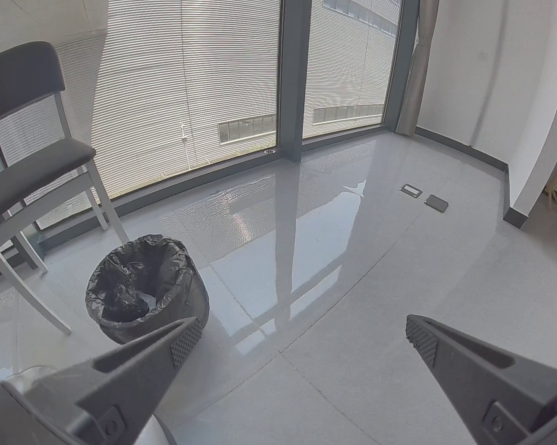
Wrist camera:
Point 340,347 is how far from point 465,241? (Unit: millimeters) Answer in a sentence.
Measured point to point, point 465,241 and point 340,347 are 796 millimeters apart.
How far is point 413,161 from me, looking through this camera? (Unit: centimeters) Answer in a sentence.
In camera coordinates, point 413,161 has a depth of 148.6 centimeters.
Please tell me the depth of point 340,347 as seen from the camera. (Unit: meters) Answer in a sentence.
In camera coordinates, point 340,347 has a depth of 0.508 meters.
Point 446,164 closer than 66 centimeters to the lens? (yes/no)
No
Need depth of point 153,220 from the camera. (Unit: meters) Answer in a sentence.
Looking through the camera, point 153,220 is about 0.917 meters away.
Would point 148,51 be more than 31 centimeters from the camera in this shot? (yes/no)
Yes
